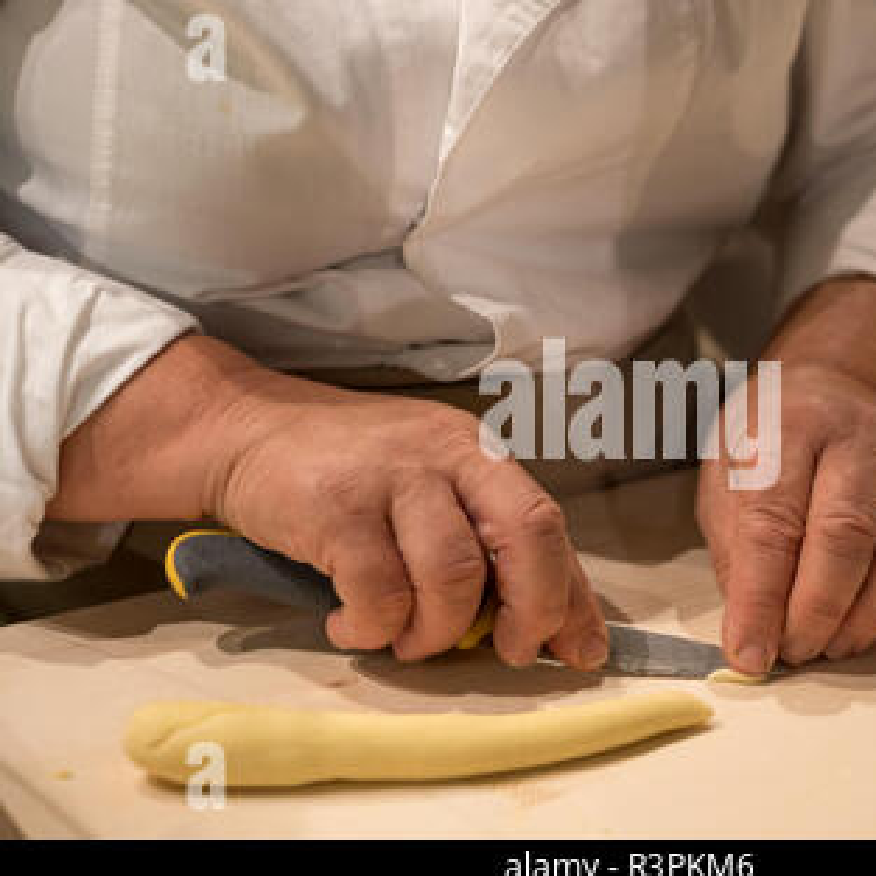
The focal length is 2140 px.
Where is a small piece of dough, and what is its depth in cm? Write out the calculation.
Location: (390, 737)
Endpoints: (127, 748), (709, 715)
Size in pixels = √((709 - 127)² + (748 - 715)²) = 583 px
True size ≈ 22.6 cm
Depth = focal length · true size / size in pixels = 2140 · 22.6 / 583 = 83.0 cm
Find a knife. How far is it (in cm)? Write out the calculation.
Location: (317, 591)
Endpoints: (166, 552), (720, 664)
Size in pixels = √((720 - 166)² + (664 - 552)²) = 565 px
True size ≈ 23.7 cm
Depth = focal length · true size / size in pixels = 2140 · 23.7 / 565 = 89.8 cm
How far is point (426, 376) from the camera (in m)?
1.012
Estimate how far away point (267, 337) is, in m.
0.993
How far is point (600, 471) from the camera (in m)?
1.103
